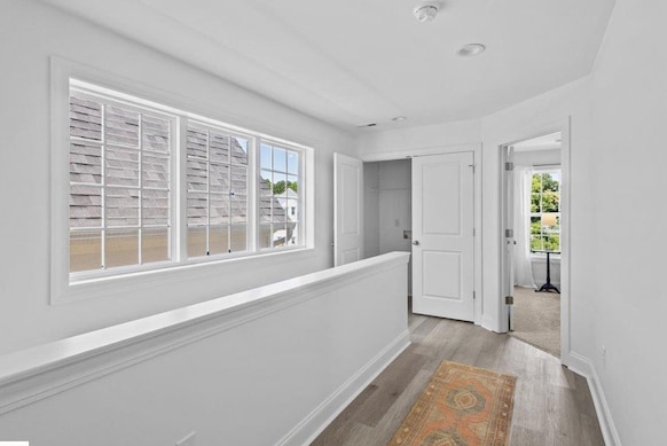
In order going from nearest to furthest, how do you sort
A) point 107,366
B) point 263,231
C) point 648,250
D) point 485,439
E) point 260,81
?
1. point 107,366
2. point 648,250
3. point 485,439
4. point 260,81
5. point 263,231

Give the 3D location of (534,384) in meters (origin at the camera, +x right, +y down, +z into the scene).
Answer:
(1.49, 1.19, 2.65)

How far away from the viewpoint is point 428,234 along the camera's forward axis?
440cm

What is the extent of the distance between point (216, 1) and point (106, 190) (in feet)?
4.51

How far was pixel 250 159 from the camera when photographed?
3.44m

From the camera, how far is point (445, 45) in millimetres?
2296

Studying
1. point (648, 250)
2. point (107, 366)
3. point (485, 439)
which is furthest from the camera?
point (485, 439)

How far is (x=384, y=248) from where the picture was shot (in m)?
5.75

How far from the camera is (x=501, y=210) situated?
3.71 meters

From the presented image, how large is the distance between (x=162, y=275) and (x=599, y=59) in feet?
10.8

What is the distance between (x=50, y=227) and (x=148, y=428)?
1347mm

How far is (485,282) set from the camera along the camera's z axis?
158 inches

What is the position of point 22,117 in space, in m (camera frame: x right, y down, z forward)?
(-1.56, -0.53, 1.81)

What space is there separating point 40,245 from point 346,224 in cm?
309

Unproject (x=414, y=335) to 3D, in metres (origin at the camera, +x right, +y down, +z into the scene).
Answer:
(0.84, 1.16, 3.73)

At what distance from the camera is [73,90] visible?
2.14 m

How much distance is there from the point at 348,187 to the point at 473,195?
1482mm

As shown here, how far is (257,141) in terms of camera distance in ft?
11.4

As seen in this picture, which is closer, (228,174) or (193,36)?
(193,36)

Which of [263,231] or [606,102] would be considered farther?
[263,231]

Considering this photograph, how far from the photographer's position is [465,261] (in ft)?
13.6

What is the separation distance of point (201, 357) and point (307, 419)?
92 cm
